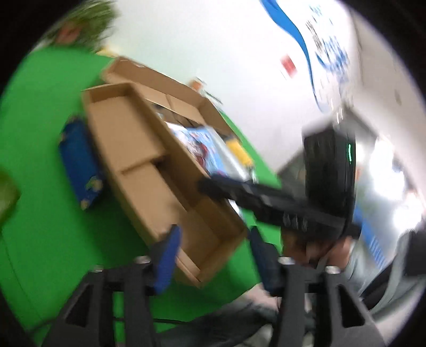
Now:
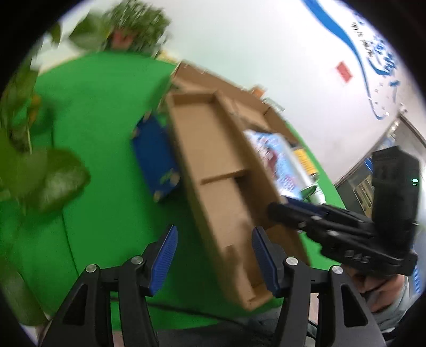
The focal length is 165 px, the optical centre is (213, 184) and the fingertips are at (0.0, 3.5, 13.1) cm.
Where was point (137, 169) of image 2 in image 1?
[65, 177]
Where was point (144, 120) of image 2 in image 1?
[70, 123]
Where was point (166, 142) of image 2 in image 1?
[89, 145]
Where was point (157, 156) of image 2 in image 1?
[81, 161]
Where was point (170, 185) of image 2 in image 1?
[95, 190]
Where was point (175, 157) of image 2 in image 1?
[96, 156]
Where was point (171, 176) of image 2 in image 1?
[95, 182]
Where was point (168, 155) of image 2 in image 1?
[90, 159]
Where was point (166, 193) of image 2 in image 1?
[93, 199]
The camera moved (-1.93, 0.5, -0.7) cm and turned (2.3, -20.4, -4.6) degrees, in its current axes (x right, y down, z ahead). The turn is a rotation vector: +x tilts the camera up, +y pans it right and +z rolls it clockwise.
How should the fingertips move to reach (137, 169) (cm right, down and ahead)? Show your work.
In image 1: (65, 177)
Lens distortion: too large to triangulate
Depth ≈ 19.1 cm
Right of the camera ≈ -9.5 cm
Down from the camera ≈ -1.8 cm
From the fingertips = (right, down, depth) - fingertips = (-9.5, -1.8, 19.1) - (0.0, 3.5, 13.1) = (-9.5, -5.3, 6.0) cm
Between the fingers? no
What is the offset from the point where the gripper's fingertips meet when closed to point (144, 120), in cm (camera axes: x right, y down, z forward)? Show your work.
In image 1: (70, 123)
Lens distortion: too large to triangulate
Depth ≈ 20.6 cm
Right of the camera ≈ -9.6 cm
Down from the camera ≈ -9.0 cm
From the fingertips = (right, down, depth) - fingertips = (-9.6, -9.0, 20.6) - (0.0, 3.5, 13.1) = (-9.6, -12.5, 7.5) cm
Between the fingers? no
